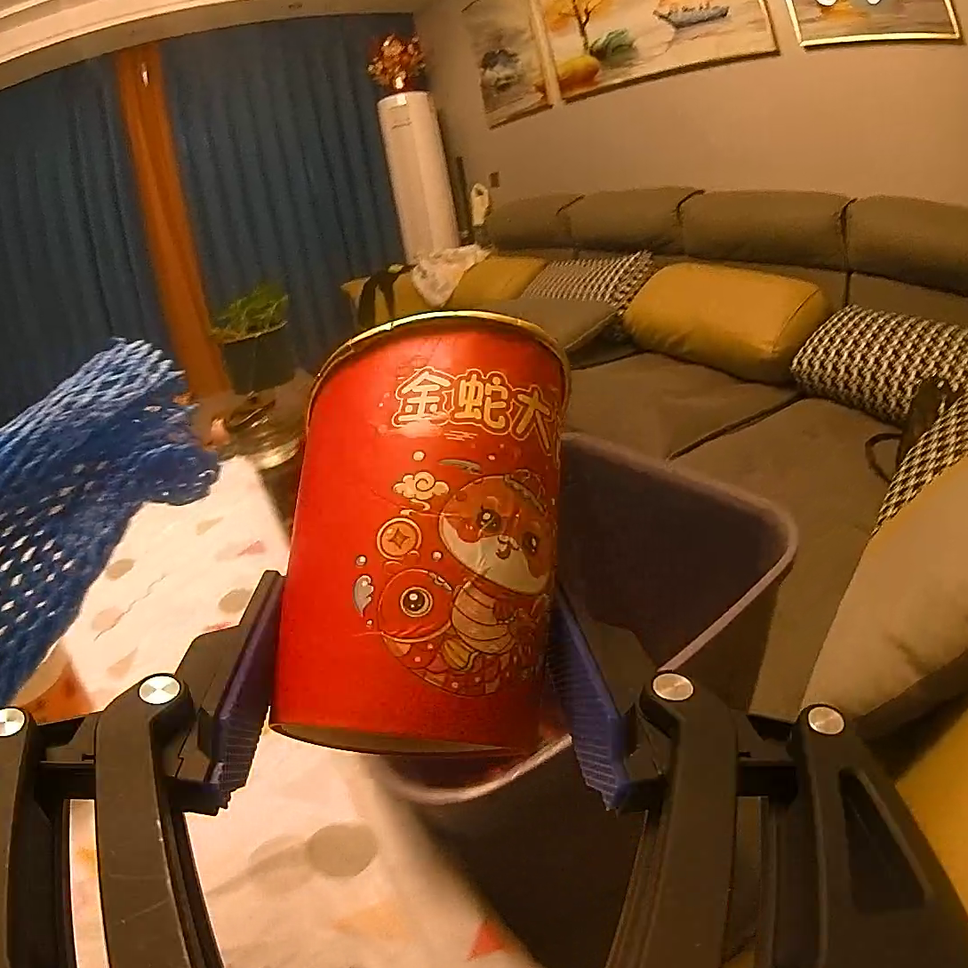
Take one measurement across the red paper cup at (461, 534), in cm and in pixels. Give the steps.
Physical size: about 5.2 cm
Edge pixels: (293, 522), (556, 541)
Apparent size = sqrt((556 - 293)^2 + (541 - 522)^2) = 264 px
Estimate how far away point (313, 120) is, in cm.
296.2
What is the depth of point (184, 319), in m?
2.989
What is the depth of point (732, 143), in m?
1.496
